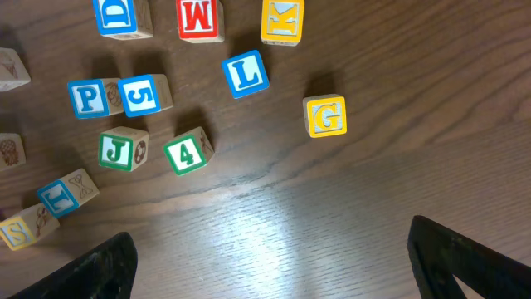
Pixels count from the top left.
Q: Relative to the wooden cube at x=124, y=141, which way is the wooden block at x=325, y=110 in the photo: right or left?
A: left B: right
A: B
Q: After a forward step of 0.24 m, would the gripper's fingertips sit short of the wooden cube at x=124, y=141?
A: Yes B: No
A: B
